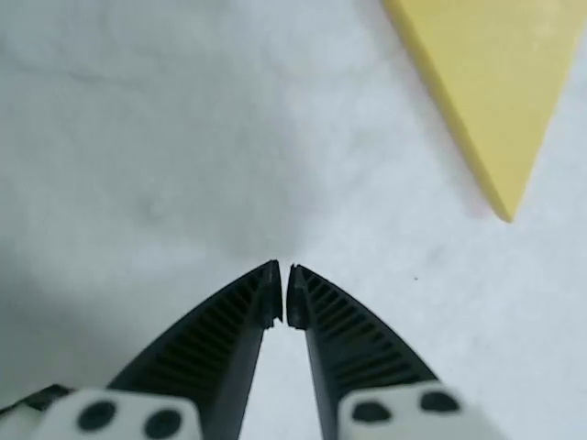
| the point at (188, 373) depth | 9 cm |
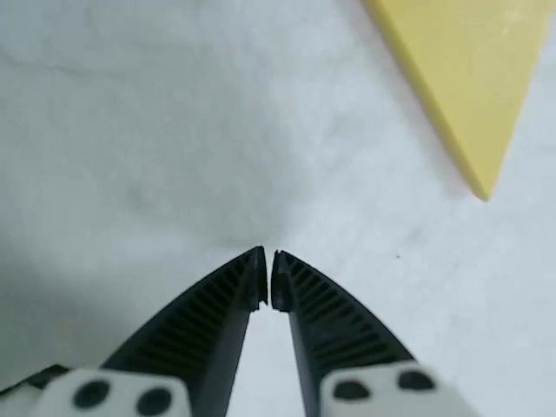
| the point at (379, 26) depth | 11 cm |
